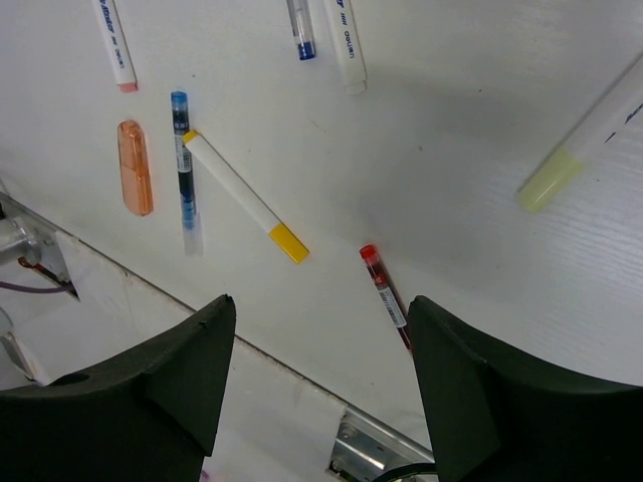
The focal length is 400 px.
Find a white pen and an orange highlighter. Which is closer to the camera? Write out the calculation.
White pen: pixel (119, 60), depth ≈ 27.8 cm
Orange highlighter: pixel (133, 153), depth ≈ 31.9 cm
Compare the depths: 27.8 < 31.9
Answer: white pen
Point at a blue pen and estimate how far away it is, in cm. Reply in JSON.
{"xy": [179, 97], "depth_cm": 26.9}
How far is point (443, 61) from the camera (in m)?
0.18
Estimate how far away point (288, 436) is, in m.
0.42
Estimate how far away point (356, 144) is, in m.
0.22
